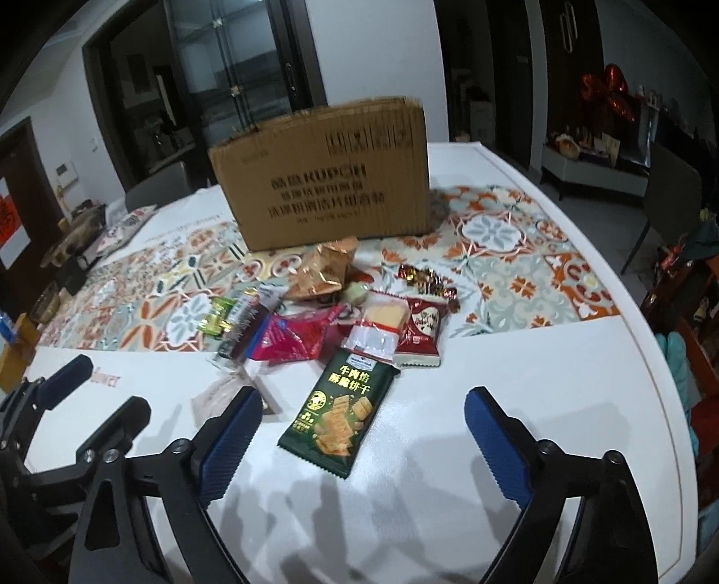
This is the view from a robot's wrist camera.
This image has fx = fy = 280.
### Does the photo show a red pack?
yes

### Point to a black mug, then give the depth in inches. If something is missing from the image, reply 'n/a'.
n/a

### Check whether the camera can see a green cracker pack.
yes

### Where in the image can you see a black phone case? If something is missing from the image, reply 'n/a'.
n/a

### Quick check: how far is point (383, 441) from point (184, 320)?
around 10.3 inches

